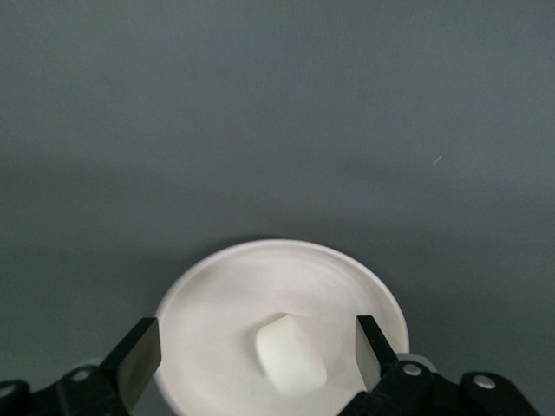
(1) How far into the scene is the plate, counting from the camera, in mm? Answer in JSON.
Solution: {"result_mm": 268}
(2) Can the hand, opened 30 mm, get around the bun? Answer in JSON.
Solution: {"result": false}
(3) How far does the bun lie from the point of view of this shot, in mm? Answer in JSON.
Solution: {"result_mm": 281}
